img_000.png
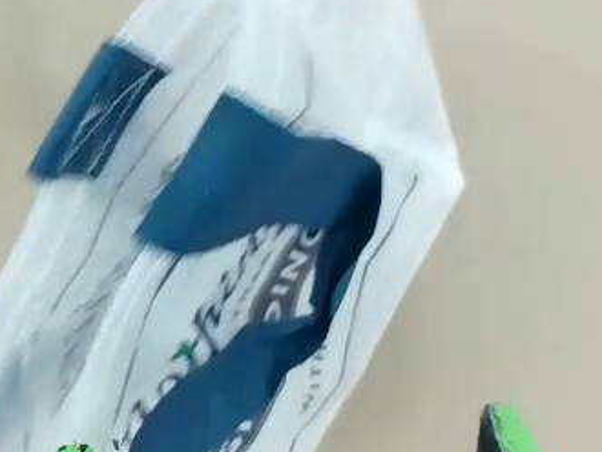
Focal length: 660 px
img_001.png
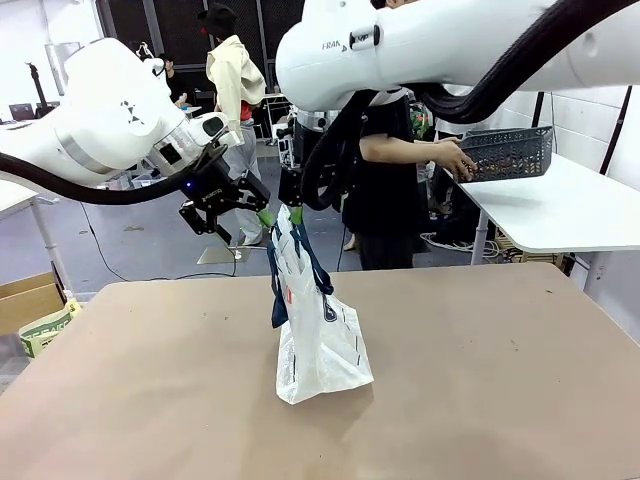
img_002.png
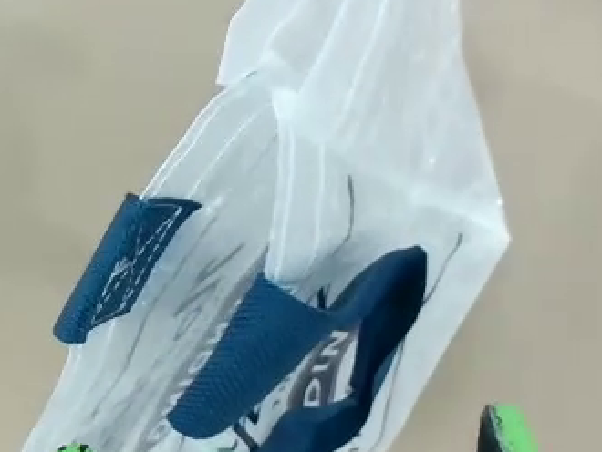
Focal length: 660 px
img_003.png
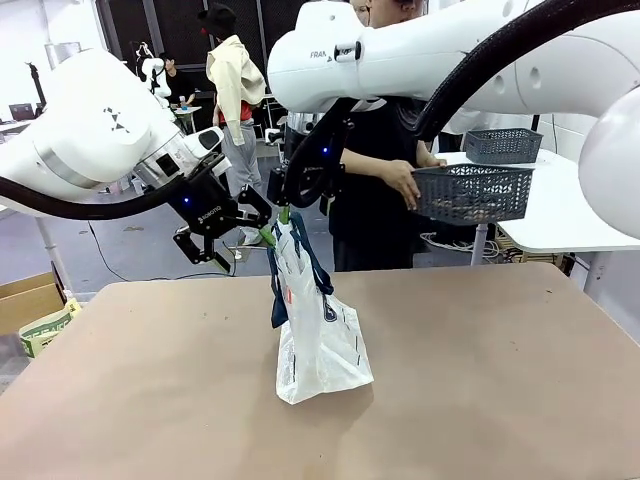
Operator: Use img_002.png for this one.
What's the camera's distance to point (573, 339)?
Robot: 39.1 cm.
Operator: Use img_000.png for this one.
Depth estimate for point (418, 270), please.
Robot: 40.8 cm.
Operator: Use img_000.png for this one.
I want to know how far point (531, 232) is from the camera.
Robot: 40.4 cm.
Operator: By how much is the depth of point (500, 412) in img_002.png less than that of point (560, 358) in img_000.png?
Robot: 29.6 cm.
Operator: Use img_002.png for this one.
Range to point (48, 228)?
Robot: 39.9 cm.
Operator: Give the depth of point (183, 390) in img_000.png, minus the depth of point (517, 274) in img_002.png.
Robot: -15.7 cm.
